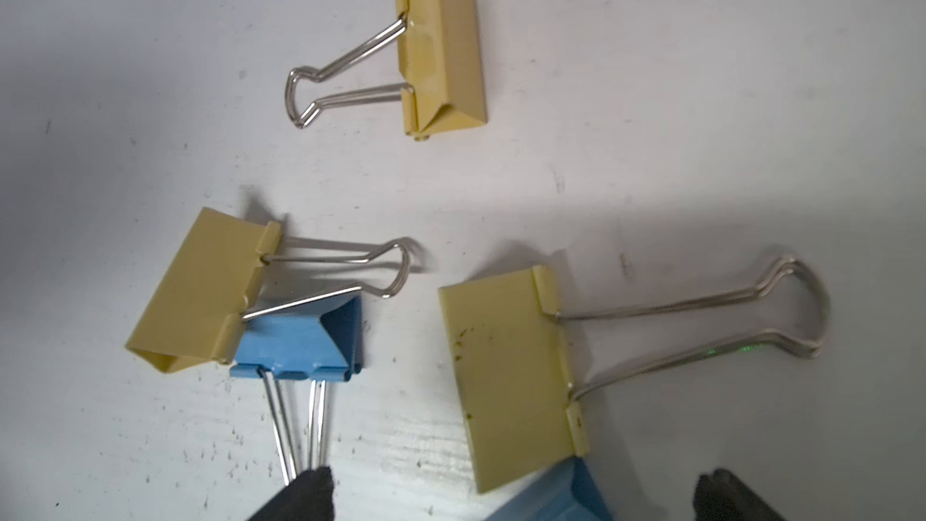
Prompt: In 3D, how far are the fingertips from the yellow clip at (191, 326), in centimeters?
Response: approx. 10.9 cm

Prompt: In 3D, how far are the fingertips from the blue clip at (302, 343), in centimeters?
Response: approx. 8.5 cm

